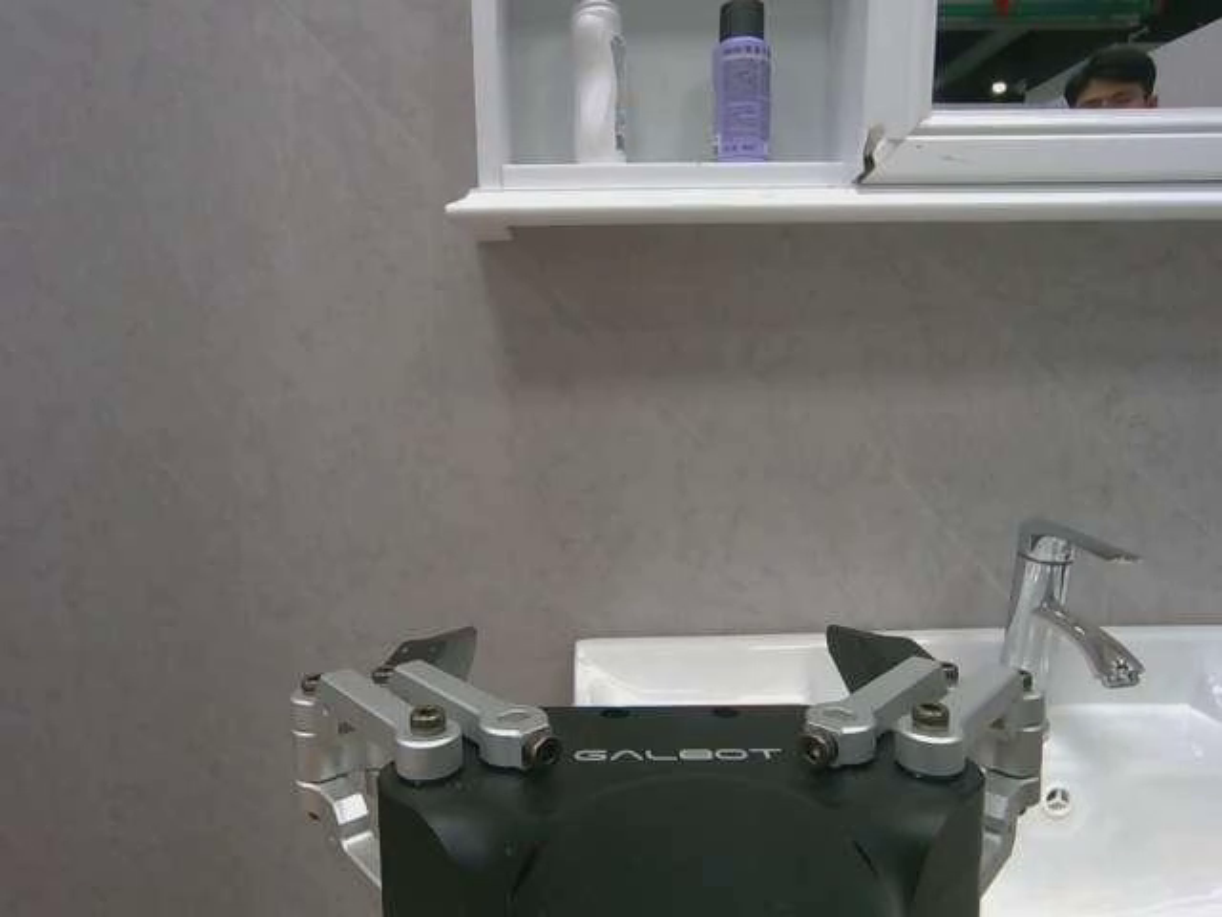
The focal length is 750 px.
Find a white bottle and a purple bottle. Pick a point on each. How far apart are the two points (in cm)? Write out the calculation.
White bottle: pixel (600, 119), depth ≈ 56.1 cm
Purple bottle: pixel (745, 56), depth ≈ 55.3 cm
Gap across the image ≈ 11.6 cm
Depth gap = 56.1 - 55.3 = 0.8 cm
Total distance = √(gap across the image² + depth gap²) = √(11.6² + 0.8²) = 11.6 cm
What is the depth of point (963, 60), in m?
0.561
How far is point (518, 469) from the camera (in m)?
0.691
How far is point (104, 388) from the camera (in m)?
0.677
